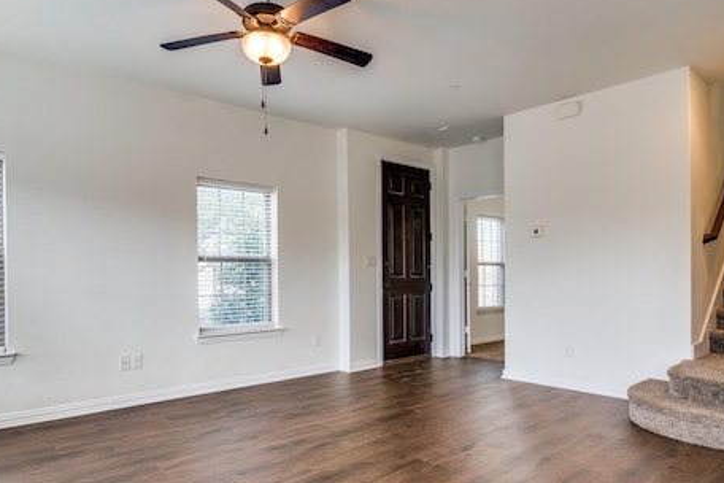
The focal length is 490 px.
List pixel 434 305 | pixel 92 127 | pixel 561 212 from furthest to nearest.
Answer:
pixel 434 305 > pixel 561 212 > pixel 92 127

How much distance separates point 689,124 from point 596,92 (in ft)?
2.70

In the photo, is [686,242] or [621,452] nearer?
[621,452]

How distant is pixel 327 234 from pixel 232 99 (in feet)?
5.88

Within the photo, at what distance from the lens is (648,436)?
340 centimetres

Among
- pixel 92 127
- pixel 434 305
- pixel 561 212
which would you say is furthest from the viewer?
pixel 434 305

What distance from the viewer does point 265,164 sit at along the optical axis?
16.6ft

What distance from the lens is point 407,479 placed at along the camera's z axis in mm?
2659

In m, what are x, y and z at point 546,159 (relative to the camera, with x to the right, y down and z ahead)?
(1.81, -0.80, 4.98)

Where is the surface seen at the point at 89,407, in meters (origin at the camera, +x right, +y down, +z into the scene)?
(-2.21, 1.35, 3.79)

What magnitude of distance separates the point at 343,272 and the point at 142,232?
227 centimetres

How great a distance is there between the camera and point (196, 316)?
4.46 m

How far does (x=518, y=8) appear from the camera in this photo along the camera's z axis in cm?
315

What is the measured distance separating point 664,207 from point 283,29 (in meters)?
3.41

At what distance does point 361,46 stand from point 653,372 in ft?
11.6

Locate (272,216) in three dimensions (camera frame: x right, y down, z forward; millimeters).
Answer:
(-956, -253, 5136)

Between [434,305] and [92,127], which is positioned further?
[434,305]

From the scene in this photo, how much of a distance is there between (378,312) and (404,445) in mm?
2713

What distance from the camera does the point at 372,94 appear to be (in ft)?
15.0

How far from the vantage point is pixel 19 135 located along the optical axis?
359cm

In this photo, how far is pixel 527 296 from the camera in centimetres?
507

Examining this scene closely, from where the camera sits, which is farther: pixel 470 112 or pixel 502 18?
pixel 470 112

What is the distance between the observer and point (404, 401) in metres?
4.27
